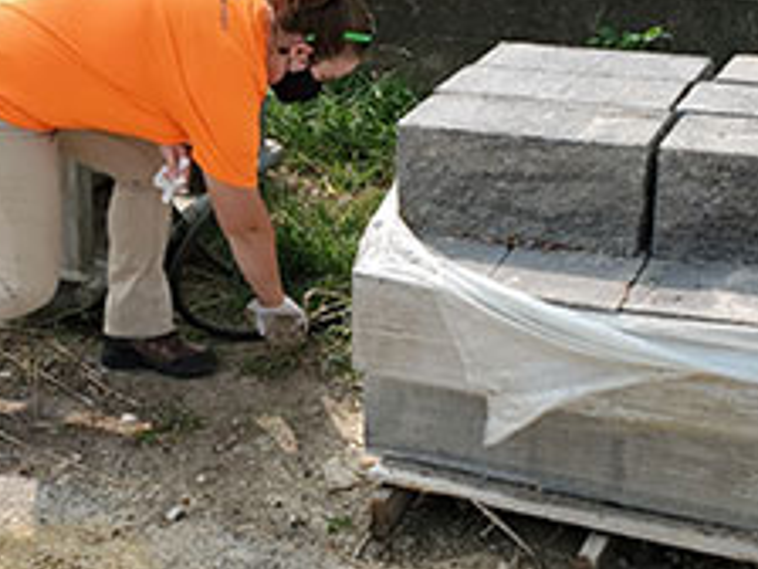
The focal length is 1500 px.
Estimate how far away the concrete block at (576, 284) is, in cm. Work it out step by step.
Opposite edges: (491, 269), (632, 284)
True size ~ 34.6 cm
Size in pixels = sqrt((632 - 491)**2 + (284 - 269)**2) = 142 px
Distance = focal length * true size / size in pixels = 1500 * 34.6 / 142 = 365.5 cm
